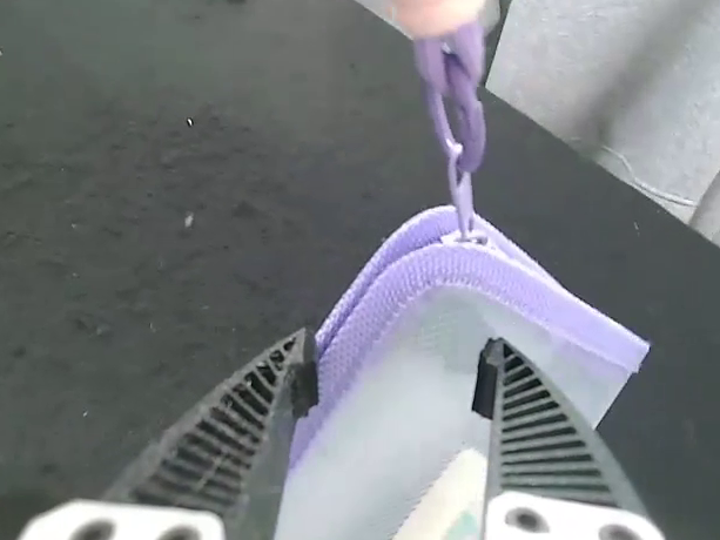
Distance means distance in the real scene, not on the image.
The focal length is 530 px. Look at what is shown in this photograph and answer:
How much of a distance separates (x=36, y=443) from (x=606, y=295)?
354mm

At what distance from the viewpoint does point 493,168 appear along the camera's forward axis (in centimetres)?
41.8

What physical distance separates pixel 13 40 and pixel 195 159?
19.3cm

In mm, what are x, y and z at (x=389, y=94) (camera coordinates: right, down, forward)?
(25, -148, 447)

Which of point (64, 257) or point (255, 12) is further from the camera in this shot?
point (255, 12)

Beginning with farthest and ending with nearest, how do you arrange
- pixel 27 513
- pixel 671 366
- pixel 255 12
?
pixel 255 12
pixel 671 366
pixel 27 513

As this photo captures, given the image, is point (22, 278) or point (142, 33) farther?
point (142, 33)

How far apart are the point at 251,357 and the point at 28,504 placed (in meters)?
0.13

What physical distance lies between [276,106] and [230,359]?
216 millimetres

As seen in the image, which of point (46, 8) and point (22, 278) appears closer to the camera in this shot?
point (22, 278)

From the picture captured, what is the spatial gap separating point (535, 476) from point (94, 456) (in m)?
0.25

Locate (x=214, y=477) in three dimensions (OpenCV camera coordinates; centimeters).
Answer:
(-2.5, 3.5, 9.0)

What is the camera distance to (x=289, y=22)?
1.578 ft

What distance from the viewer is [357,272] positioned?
0.35 metres

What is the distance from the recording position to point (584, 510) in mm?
77

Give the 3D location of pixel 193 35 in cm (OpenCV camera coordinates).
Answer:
(-14.2, -20.0, 45.2)

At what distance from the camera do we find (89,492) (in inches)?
10.26

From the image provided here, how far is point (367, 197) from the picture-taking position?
38.4 centimetres

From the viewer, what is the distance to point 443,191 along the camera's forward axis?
1.304 ft

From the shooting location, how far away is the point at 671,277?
38.4 cm

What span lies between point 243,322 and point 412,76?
0.27 metres

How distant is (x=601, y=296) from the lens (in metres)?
0.37

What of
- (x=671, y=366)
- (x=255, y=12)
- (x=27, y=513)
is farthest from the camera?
(x=255, y=12)
